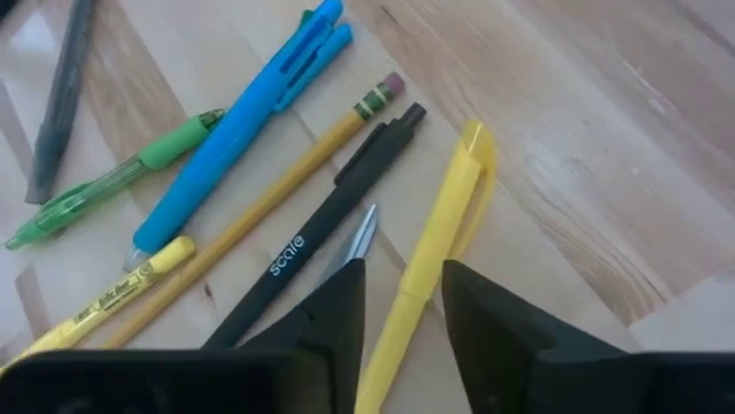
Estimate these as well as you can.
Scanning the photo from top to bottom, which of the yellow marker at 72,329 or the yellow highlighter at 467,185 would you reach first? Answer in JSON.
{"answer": "the yellow highlighter"}

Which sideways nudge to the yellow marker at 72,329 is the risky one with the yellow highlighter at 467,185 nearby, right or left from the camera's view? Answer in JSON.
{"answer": "right"}

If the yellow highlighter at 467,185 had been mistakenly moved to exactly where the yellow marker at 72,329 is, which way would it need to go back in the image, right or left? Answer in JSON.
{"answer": "right"}

